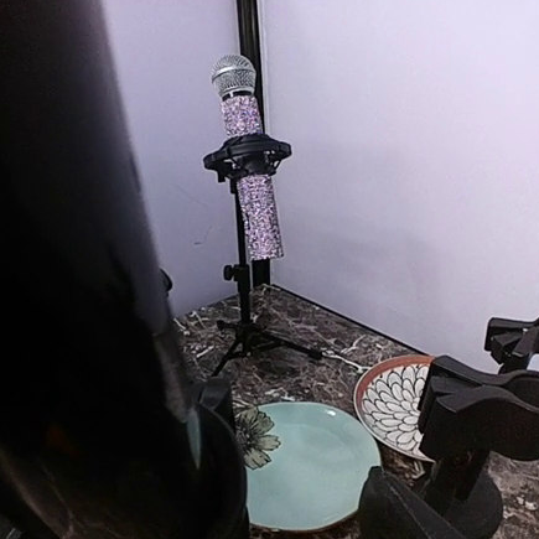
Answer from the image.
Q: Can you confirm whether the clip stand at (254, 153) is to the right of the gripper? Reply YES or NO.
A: YES
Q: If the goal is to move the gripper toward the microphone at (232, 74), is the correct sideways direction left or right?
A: right
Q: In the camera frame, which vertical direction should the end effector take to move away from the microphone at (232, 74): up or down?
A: down
